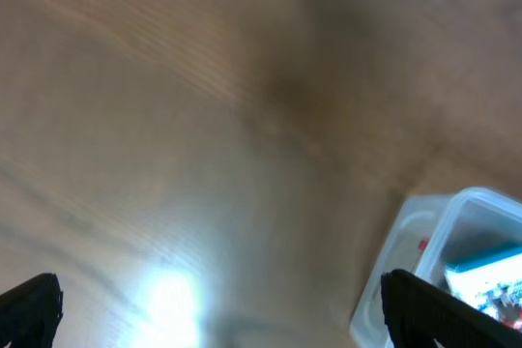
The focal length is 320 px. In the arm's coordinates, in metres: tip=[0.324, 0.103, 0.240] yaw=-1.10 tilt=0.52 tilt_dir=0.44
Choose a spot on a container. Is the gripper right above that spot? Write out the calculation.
Container: pixel (476, 220)
Going straight down, the gripper lands at: (227, 219)
Offset right in the picture ≈ 0.271 m
Offset up in the picture ≈ 0.000 m
Picture right, in the arm's axes = (cos(yaw), sin(yaw)) = (cos(-1.10), sin(-1.10)) = (0.454, -0.891)
Picture up, in the arm's axes = (-sin(yaw), cos(yaw)) = (0.891, 0.454)
Move = offset right × picture right + offset up × picture up = 0.271 × (0.454, -0.891) + 0.000 × (0.891, 0.454) = (0.123, -0.241) m
New position = tip + move = (0.324, 0.103) + (0.123, -0.241) = (0.447, -0.138) m
Distance to move = √(0.123² + (-0.241)²) = 0.271 m
Lined up (within 0.02 m)? 0.271 ≥ 0.02, so no
